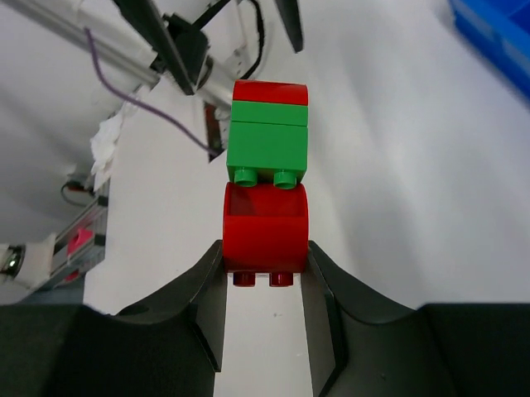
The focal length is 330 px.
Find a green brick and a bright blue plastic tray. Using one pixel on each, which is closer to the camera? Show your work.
Green brick: pixel (247, 112), depth ≈ 13.2 cm
Bright blue plastic tray: pixel (495, 25), depth ≈ 24.4 cm
Depths: 13.2 < 24.4
Closer: green brick
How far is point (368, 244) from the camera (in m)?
0.35
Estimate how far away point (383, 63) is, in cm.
40.2
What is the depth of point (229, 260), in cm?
12.5
